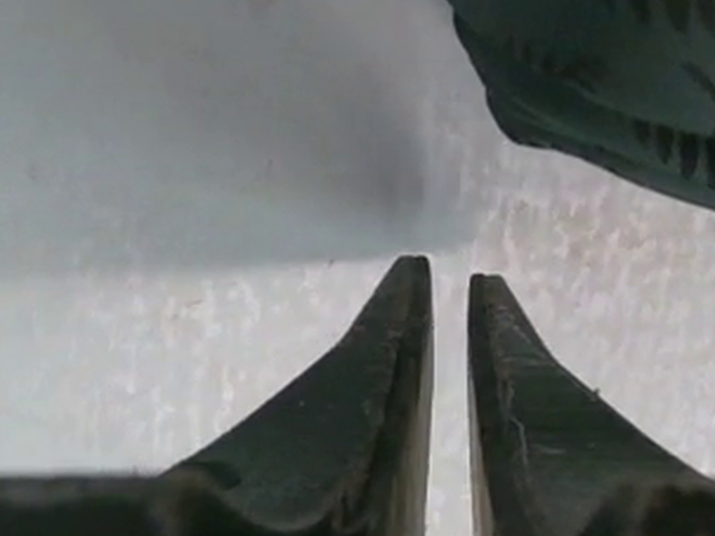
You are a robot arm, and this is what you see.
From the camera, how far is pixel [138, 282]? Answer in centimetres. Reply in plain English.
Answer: Looking through the camera, pixel [138, 282] is about 15.5 centimetres away.
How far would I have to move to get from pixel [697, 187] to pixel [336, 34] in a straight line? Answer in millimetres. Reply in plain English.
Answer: Pixel [697, 187] and pixel [336, 34] are 53 millimetres apart.
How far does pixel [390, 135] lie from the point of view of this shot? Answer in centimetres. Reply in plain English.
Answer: The z-distance from the camera to pixel [390, 135] is 14.9 centimetres.
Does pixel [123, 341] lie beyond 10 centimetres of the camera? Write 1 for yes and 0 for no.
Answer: 1
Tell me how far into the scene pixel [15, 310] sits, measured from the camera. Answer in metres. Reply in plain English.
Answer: Pixel [15, 310] appears at a camera distance of 0.155 metres.
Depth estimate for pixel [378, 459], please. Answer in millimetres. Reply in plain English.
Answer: Pixel [378, 459] appears at a camera distance of 84 millimetres.
